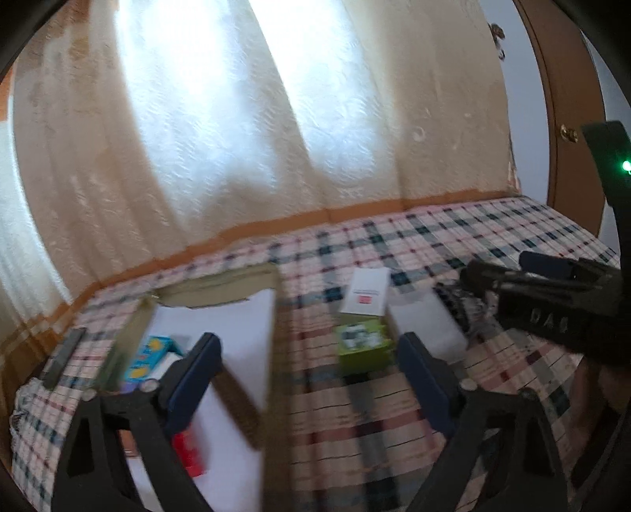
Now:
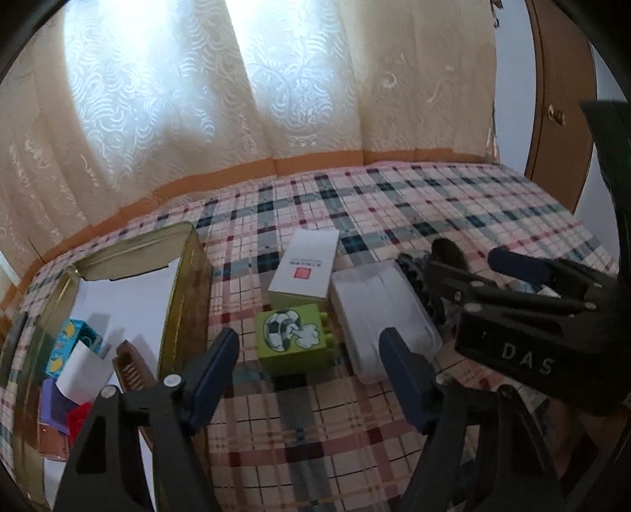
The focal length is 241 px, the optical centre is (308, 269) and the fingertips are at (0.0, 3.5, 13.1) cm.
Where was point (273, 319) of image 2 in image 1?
[346, 330]
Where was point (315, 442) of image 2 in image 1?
[376, 420]
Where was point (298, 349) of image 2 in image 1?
[367, 348]
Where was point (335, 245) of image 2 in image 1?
[387, 279]
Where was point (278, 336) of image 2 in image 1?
[351, 341]
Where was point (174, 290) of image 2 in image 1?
[272, 314]
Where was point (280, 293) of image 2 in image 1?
[349, 314]
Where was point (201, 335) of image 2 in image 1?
[284, 349]
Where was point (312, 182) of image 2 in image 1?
[362, 229]
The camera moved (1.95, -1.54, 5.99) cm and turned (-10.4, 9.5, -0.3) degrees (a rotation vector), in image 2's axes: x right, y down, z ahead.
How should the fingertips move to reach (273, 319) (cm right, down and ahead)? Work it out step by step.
In image 1: (346, 330)
Lens distortion: small
Corrected for the turn = (346, 330) rotated by (10.4, -9.5, 0.3) degrees = (305, 285)
Shift in y = 285 - 319 = -34 px
Pixels from centre = 285 - 269 = 16 px
Depth = (focal length * move down - pixels from centre * move ahead) / shift = (241 * (-1.54) - 16 * 5.99) / (-34) = (-371.14 - 95.84) / (-34) = -466.98 / (-34) = 13.7 cm
Right of the camera = (x - centre x) * depth / focal length = (273 - 308) * 13.7 / 241 = -2.0 cm
Down from the camera = (y - centre y) * depth / focal length = (319 - 269) * 13.7 / 241 = 2.8 cm
Offset = (right, down, depth) - fingertips = (-2.0, 2.8, 13.7) - (0.0, 3.5, 13.1) = (-2.0, -0.7, 0.6) cm
Between the fingers? maybe
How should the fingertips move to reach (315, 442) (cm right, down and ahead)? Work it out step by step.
In image 1: (376, 420)
Lens distortion: noticeable, but triangulation still works here
Corrected for the turn = (376, 420) rotated by (10.4, -9.5, 0.3) degrees = (330, 362)
Shift in y = 362 - 442 = -80 px
Pixels from centre = 362 - 269 = 93 px
Depth = (focal length * move down - pixels from centre * move ahead) / shift = (241 * (-1.54) - 93 * 5.99) / (-80) = (-371.14 - 557.07) / (-80) = -928.21 / (-80) = 11.6 cm
Right of the camera ~ 0.4 cm
Down from the camera ~ 10.2 cm
Offset = (right, down, depth) - fingertips = (0.4, 10.2, 11.6) - (0.0, 3.5, 13.1) = (0.4, 6.7, -1.5) cm
Between the fingers? no
